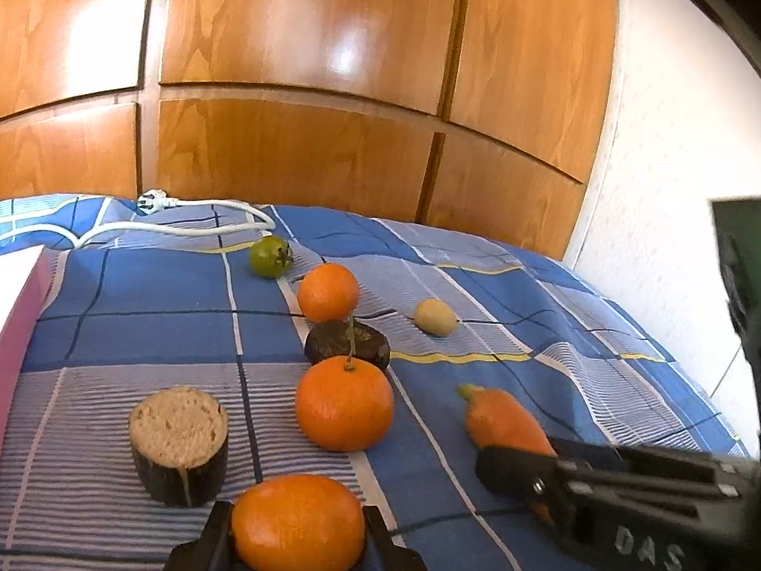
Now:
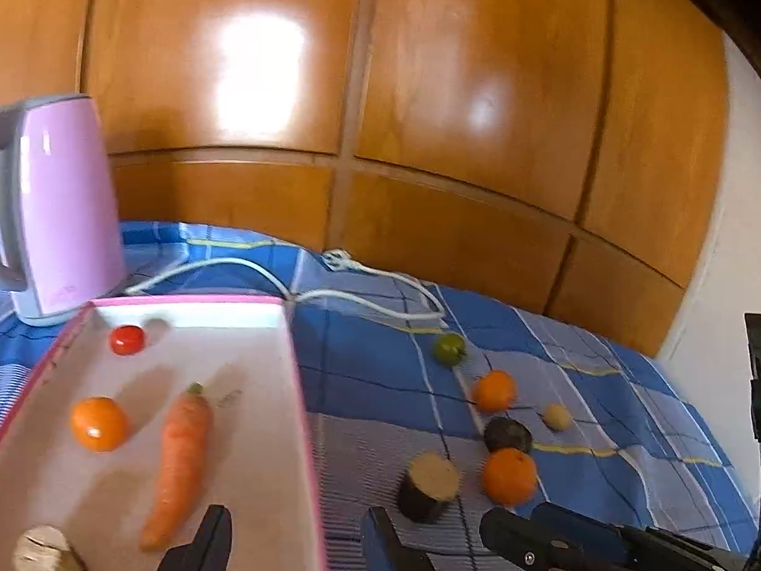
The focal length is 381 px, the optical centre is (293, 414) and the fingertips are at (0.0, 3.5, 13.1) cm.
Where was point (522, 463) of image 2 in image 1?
[354, 375]
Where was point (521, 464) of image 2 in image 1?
[351, 376]
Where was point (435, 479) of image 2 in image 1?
[173, 430]
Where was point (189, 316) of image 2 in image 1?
out of view
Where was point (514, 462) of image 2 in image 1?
[341, 375]
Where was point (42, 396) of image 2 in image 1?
out of view
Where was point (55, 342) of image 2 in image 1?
out of view
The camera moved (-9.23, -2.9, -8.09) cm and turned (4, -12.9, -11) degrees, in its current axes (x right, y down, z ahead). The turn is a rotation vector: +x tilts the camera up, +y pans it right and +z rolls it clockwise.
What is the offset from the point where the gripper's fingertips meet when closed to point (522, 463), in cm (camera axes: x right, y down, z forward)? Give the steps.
Same point in image 1: (354, 375)
Lens distortion: too large to triangulate
Depth ~ 21.5 cm
Right of the camera ~ 14.9 cm
Down from the camera ~ 3.2 cm
Offset = (right, down, depth) - fingertips = (14.9, 3.2, 21.5) - (0.0, 3.5, 13.1) = (14.9, -0.3, 8.4) cm
Would closing now pinch that exact spot? no
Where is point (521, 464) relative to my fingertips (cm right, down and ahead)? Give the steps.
Same point in image 1: (351, 376)
Lens distortion: too large to triangulate
Depth ~ 21.4 cm
Right of the camera ~ 14.8 cm
Down from the camera ~ 3.2 cm
Offset = (right, down, depth) - fingertips = (14.8, 3.2, 21.4) - (0.0, 3.5, 13.1) = (14.8, -0.3, 8.3) cm
Would closing now pinch that exact spot? no
